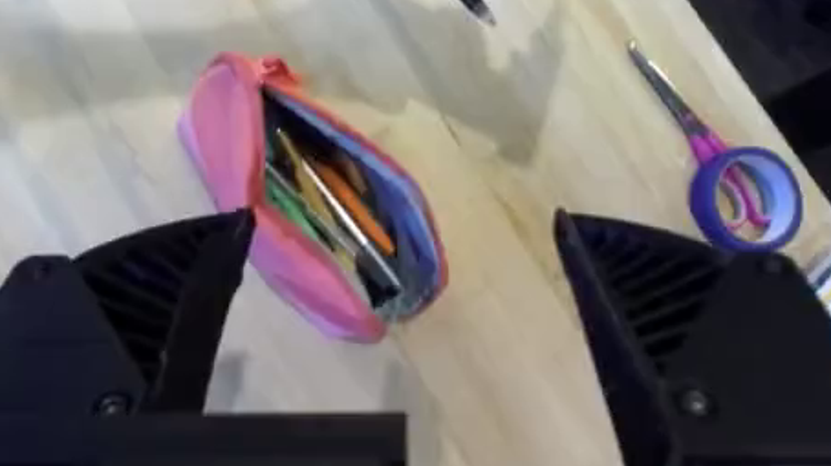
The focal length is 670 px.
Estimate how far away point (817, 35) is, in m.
2.040
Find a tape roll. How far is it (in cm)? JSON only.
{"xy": [758, 163], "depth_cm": 60.8}
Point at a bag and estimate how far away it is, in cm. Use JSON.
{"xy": [286, 163], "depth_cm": 47.2}
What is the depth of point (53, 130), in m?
0.468
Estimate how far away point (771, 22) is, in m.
2.001
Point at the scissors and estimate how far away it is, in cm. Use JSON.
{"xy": [709, 147], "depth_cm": 62.1}
